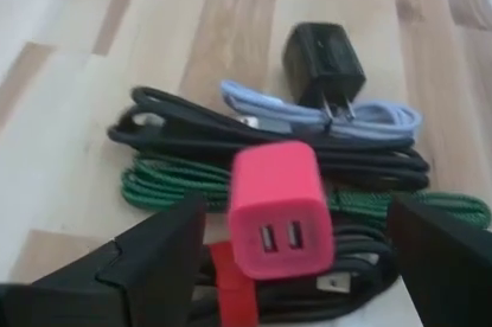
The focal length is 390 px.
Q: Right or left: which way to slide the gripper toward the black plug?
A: My answer: right.
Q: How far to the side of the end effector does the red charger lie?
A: 0.006 m left, roughly.
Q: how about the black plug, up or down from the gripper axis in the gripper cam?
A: Should be up.
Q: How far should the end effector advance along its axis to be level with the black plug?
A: Approx. 0.099 m.
